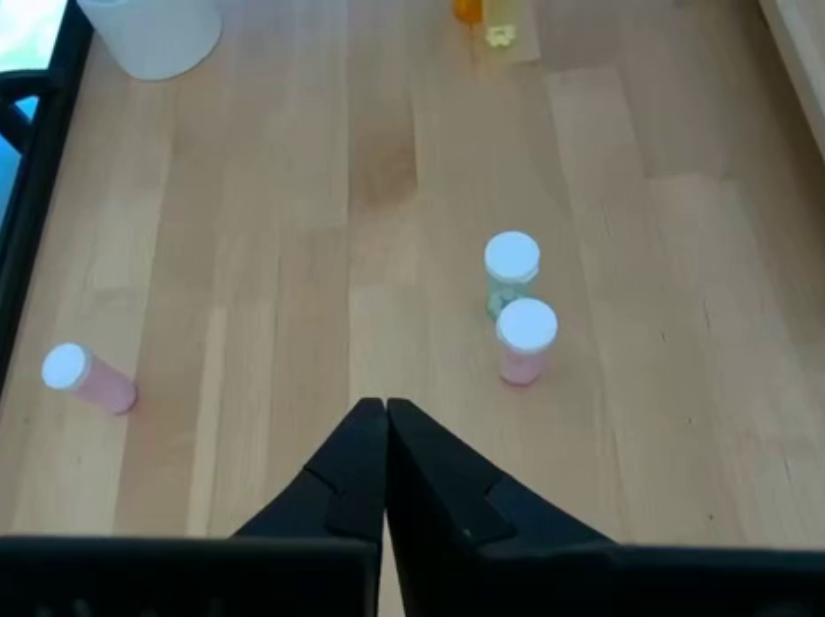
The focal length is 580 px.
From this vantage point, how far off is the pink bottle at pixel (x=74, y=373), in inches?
12.3 in

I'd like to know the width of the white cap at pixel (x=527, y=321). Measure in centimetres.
2.7 cm

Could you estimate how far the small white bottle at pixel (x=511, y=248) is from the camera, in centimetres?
28.7 cm

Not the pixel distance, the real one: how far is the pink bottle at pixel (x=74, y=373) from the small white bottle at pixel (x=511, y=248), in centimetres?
23.9 cm

